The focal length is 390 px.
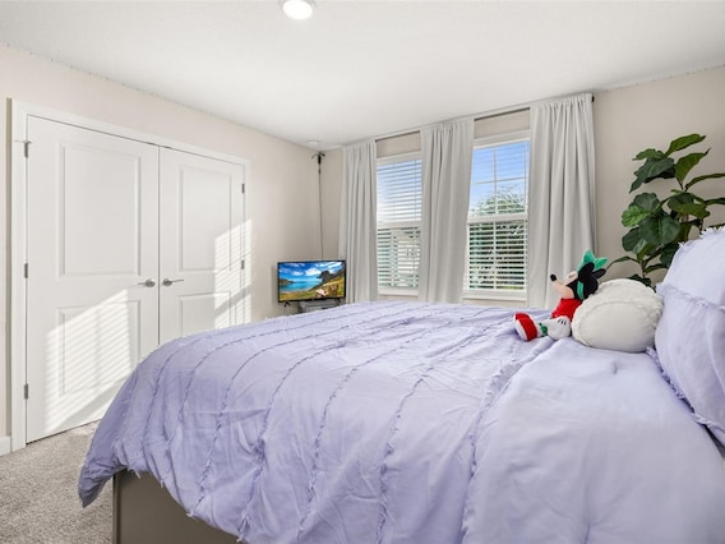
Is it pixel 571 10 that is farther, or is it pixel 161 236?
pixel 161 236

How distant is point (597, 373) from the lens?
1.00 m

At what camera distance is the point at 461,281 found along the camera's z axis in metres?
3.83

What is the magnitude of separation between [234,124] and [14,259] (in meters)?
2.19

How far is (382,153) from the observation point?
4.49 m

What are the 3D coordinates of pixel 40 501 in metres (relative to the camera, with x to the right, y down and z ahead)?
(-1.56, 1.11, 1.97)

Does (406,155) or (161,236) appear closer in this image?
(161,236)

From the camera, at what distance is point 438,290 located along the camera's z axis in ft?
12.9

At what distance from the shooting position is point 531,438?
753 mm

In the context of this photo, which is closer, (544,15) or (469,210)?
(544,15)

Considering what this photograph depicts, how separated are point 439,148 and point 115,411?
3461 millimetres

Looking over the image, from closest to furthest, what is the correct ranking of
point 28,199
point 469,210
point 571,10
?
1. point 571,10
2. point 28,199
3. point 469,210

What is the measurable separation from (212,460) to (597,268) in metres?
1.69

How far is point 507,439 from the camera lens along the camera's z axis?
0.76 meters

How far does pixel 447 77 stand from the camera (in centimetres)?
299

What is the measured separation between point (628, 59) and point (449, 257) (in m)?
2.05

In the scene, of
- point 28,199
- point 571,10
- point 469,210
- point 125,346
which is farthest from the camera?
point 469,210

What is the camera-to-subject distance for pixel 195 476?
1.21 metres

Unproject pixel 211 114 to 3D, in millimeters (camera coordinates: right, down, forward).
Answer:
(-1421, -1490, 3761)

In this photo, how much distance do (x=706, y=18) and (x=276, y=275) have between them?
4040 millimetres

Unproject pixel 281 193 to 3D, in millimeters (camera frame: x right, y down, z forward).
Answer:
(-918, -899, 4522)

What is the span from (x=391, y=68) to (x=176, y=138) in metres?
1.98

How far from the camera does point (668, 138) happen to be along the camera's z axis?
2976 mm
